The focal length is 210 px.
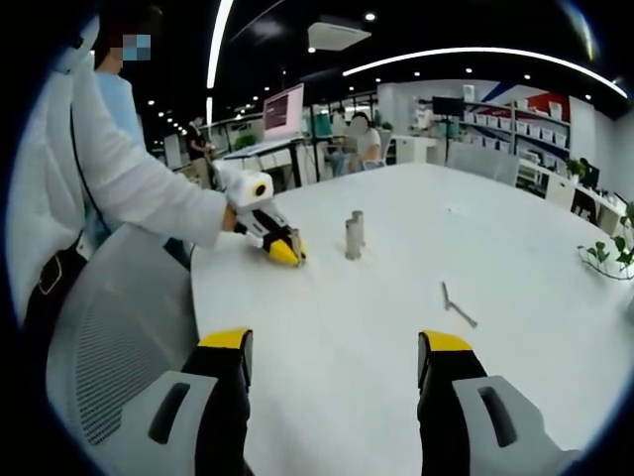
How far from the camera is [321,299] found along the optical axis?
270mm

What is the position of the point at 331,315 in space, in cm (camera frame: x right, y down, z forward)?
(0.5, 9.0, 24.5)

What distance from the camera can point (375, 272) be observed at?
0.31 metres

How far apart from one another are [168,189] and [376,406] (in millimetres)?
418

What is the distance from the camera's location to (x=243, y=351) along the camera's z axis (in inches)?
4.50

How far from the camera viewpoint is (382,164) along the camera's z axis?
88.27 inches

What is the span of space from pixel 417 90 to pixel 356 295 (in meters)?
6.34

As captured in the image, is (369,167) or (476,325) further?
(369,167)

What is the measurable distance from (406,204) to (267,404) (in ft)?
1.74

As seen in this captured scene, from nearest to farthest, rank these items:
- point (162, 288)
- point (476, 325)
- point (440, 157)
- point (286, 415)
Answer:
1. point (286, 415)
2. point (476, 325)
3. point (162, 288)
4. point (440, 157)

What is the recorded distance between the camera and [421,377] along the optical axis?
109 mm

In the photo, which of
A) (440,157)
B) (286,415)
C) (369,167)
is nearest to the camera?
(286,415)

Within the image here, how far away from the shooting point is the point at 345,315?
0.24 metres

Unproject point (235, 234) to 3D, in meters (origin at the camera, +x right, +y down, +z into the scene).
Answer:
(-0.219, -0.017, 0.465)

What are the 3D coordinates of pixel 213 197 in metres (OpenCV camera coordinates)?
(-0.209, -0.081, 0.339)

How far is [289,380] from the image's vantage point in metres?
0.17

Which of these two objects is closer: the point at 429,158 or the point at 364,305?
the point at 364,305

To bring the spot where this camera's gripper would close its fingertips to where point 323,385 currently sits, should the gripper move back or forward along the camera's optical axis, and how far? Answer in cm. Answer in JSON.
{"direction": "forward", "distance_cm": 4.2}

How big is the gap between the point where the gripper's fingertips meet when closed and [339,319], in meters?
0.12

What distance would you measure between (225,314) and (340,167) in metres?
2.16

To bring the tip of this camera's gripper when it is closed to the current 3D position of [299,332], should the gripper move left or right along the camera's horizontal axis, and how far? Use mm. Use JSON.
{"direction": "left", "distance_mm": 36}

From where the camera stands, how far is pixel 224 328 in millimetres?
232

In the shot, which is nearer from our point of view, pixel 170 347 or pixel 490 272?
pixel 170 347

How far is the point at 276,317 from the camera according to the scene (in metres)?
0.25

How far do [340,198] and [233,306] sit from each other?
43.2cm

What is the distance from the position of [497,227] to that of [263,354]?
1.771 ft

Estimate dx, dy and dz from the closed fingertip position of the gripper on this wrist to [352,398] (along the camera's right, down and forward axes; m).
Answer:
(0.019, 0.081, 0.027)
